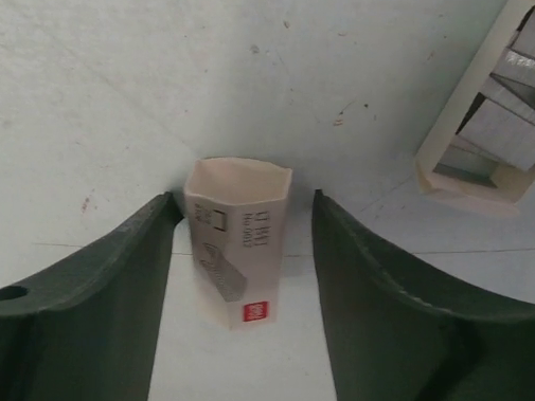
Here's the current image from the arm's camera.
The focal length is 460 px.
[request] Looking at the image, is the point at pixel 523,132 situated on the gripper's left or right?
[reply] Right.
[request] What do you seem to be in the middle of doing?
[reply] I seem to be lining up my gripper to pick up a small printed box.
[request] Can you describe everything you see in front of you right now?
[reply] Two dark gripper fingers reach in from the bottom of the view, with a small pale box between them that has dark printing and a red patch on it. At the upper right is part of an open, light-coloured container holding greyish blocks. Everything rests on a pale, scuffed surface with a thin line running across it.
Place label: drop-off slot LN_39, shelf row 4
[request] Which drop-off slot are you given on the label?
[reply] Slot LN_39
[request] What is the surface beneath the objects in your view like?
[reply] It is a flat, pale surface with scuffs, small specks and a thin line across it.
